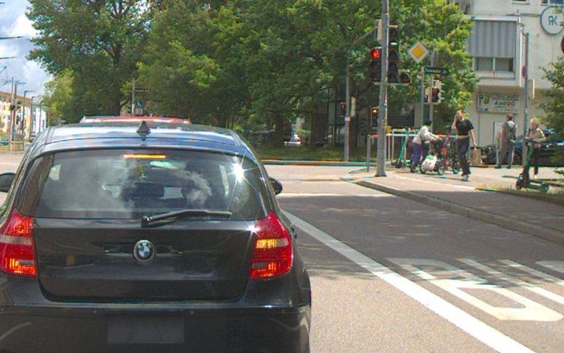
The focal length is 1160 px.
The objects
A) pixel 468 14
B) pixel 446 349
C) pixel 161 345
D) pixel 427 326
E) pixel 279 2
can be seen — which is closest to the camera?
pixel 161 345

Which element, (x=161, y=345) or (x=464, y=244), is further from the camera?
(x=464, y=244)

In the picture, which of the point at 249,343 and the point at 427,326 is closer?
the point at 249,343

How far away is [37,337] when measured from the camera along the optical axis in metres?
5.21

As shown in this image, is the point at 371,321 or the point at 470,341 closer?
the point at 470,341

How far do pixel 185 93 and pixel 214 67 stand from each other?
4.53 m

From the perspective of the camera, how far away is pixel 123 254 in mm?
5311

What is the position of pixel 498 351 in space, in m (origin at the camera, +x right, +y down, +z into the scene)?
(1.39, 1.08, 7.80)

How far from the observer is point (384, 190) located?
82.0 feet

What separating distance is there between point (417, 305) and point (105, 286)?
478 cm

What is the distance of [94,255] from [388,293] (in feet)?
17.3

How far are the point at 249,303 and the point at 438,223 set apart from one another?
12.2 meters

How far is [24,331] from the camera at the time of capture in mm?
5245

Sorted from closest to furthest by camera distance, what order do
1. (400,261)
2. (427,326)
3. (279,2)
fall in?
(427,326)
(400,261)
(279,2)

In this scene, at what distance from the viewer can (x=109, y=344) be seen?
5.15m

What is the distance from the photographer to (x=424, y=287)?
10.7 metres

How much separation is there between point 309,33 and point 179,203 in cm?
5462

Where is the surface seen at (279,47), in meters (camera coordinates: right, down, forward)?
(-0.15, -5.93, 56.18)

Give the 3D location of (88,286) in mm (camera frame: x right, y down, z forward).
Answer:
(-879, 479, 5253)

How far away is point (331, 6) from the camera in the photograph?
2384 inches

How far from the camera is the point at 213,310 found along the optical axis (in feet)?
17.5

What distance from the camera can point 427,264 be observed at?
41.1ft

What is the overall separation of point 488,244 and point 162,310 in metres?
9.84
